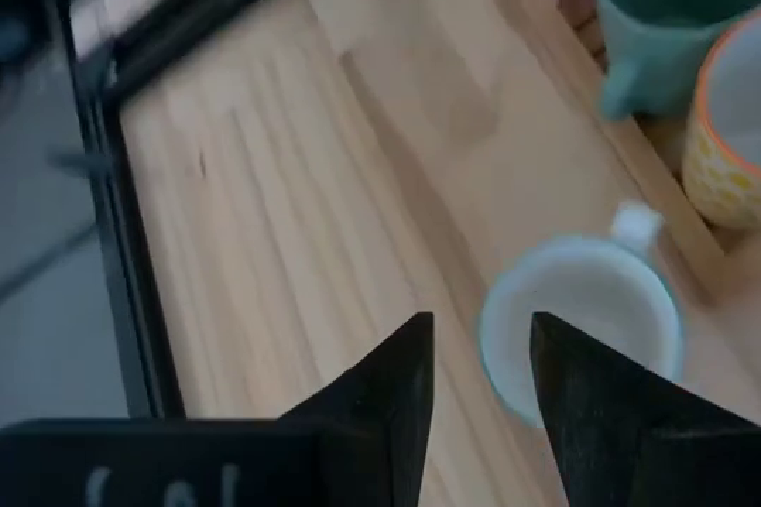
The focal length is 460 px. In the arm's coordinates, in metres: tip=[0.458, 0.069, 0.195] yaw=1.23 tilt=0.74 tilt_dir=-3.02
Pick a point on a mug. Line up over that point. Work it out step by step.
Mug: at (585, 278)
Going straight down, the gripper lands at: (590, 374)
Error right in the image ≈ 0.013 m
Error up in the image ≈ 0.036 m
Image right, in the arm's axes = (cos(yaw), sin(yaw)) = (cos(1.23), sin(1.23)) = (0.334, 0.942)
Image up, in the arm's axes = (-sin(yaw), cos(yaw)) = (-0.942, 0.334)
Move = error right × image right + error up × image up = 0.013 × (0.334, 0.942) + 0.036 × (-0.942, 0.334) = (-0.030, 0.024) m
Target = tip + move = (0.458, 0.069) + (-0.030, 0.024) = (0.428, 0.093) m
Length of the move = √((-0.030)² + 0.024²) = 0.038 m
Lined up before moving (within 0.02 m)? 0.038 ≥ 0.02, so no
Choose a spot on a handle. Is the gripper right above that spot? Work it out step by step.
Handle: at (617, 105)
Going straight down, the gripper lands at: (590, 374)
Error right in the image ≈ 0.035 m
Error up in the image ≈ 0.134 m
Image right, in the arm's axes = (cos(yaw), sin(yaw)) = (cos(1.23), sin(1.23)) = (0.334, 0.942)
Image up, in the arm's axes = (-sin(yaw), cos(yaw)) = (-0.942, 0.334)
Move = error right × image right + error up × image up = 0.035 × (0.334, 0.942) + 0.134 × (-0.942, 0.334) = (-0.115, 0.078) m
Target = tip + move = (0.458, 0.069) + (-0.115, 0.078) = (0.343, 0.147) m
Length of the move = √((-0.115)² + 0.078²) = 0.139 m
Lined up (within 0.02 m)? 0.139 ≥ 0.02, so no
